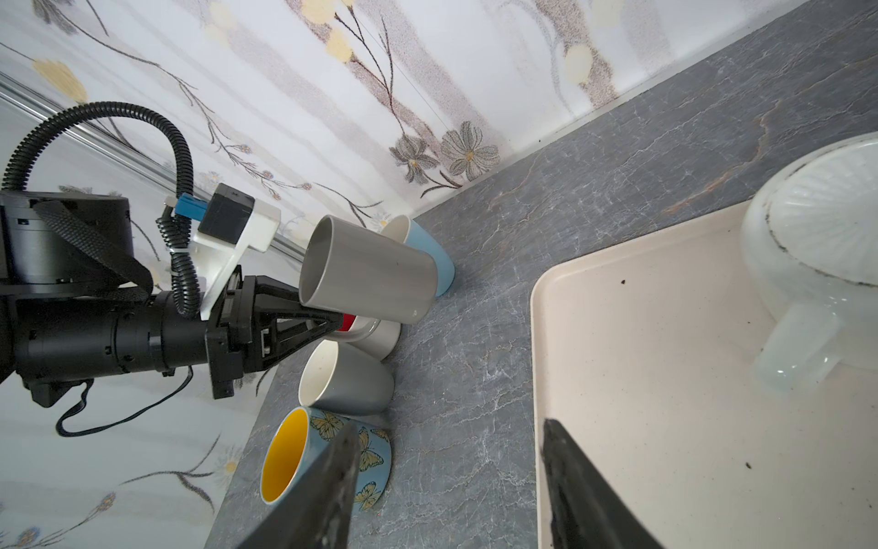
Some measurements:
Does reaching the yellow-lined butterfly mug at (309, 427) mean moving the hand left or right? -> left
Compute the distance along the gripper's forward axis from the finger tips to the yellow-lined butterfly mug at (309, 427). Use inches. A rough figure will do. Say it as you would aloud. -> six inches
